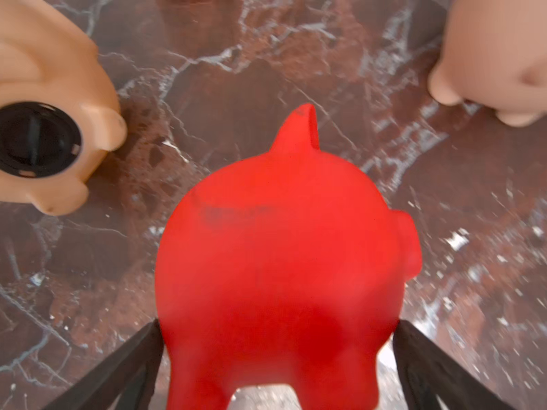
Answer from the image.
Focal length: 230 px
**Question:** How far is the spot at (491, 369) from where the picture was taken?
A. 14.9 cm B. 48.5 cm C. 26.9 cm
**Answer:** A

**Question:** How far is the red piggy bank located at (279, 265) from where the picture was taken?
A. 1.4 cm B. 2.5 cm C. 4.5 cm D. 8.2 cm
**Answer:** D

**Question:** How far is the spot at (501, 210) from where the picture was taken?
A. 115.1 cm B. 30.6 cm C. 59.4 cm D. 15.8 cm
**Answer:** D

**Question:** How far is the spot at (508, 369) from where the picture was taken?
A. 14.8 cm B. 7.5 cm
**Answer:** A

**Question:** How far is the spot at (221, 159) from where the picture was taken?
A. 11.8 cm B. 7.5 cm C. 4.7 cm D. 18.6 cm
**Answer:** D

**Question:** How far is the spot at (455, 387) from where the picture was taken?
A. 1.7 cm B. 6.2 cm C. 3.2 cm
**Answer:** B

